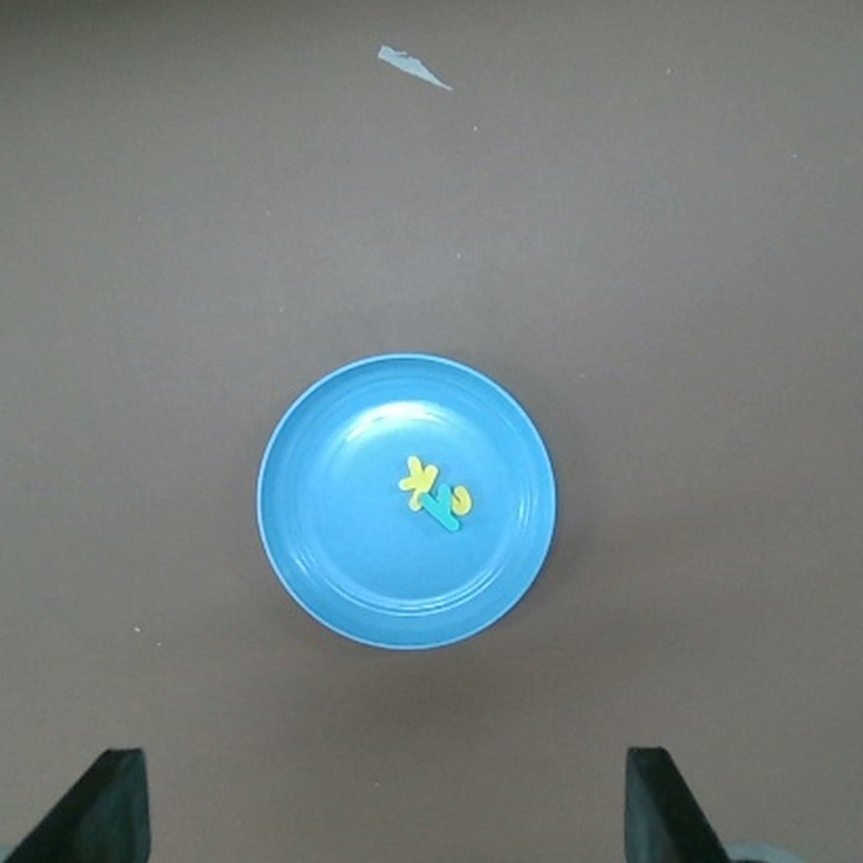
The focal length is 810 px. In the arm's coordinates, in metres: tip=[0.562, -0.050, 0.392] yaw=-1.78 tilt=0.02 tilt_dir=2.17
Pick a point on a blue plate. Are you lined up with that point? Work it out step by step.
Blue plate: pixel (407, 480)
Going straight down, the gripper lands at: (434, 490)
Error right in the picture ≈ -0.019 m
Error up in the picture ≈ 0.007 m
Picture right, in the arm's axes = (cos(yaw), sin(yaw)) = (cos(-1.78), sin(-1.78)) = (-0.208, -0.978)
Picture up, in the arm's axes = (-sin(yaw), cos(yaw)) = (0.978, -0.208)
Move = error right × picture right + error up × picture up = -0.019 × (-0.208, -0.978) + 0.007 × (0.978, -0.208) = (0.011, 0.017) m
New position = tip + move = (0.562, -0.050) + (0.011, 0.017) = (0.573, -0.033) m
Length of the move = √(0.011² + 0.017²) = 0.02025 m
Lined up (within 0.02 m)? 0.02025 ≥ 0.02, so no
